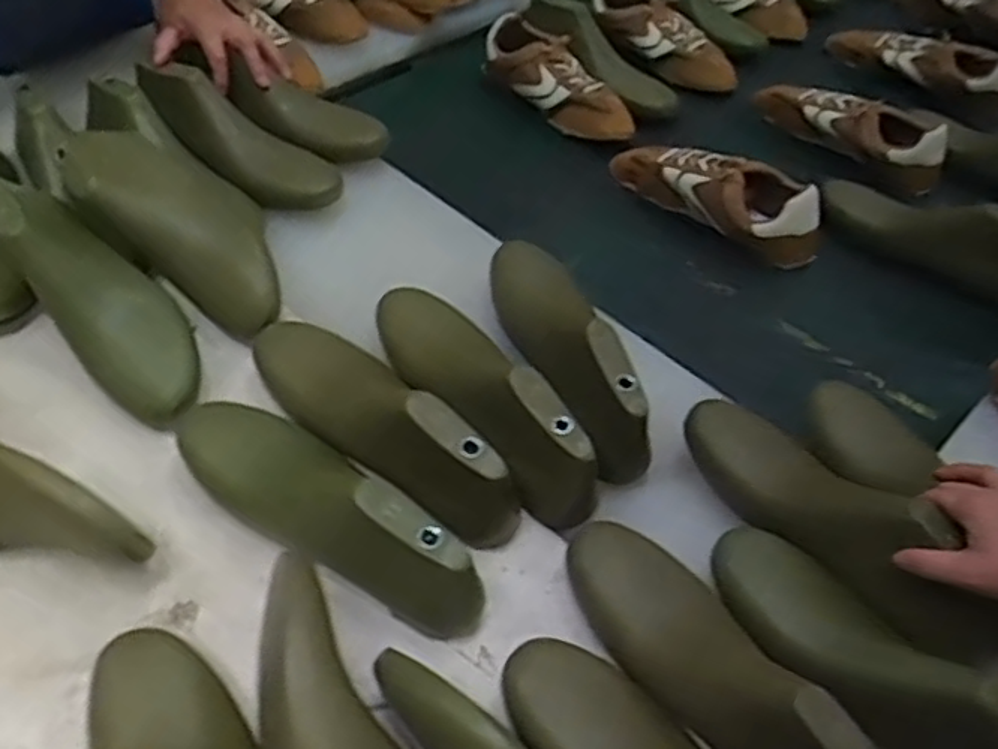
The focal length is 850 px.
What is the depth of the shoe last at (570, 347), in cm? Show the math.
Endpoints: (502, 244), (649, 466)
Physical size ~ 23.2 cm
Apparent size = sqrt((649 - 502)**2 + (466 - 244)**2) = 266 px
Depth = focal length * physical size / apparent size = 850 * 23.2 / 266 = 74.1 cm
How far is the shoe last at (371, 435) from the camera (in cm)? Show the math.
Endpoints: (260, 332), (520, 519)
Physical size ~ 25.3 cm
Apparent size = sqrt((520 - 260)**2 + (519 - 332)**2) = 320 px
Depth = focal length * physical size / apparent size = 850 * 25.3 / 320 = 67.2 cm
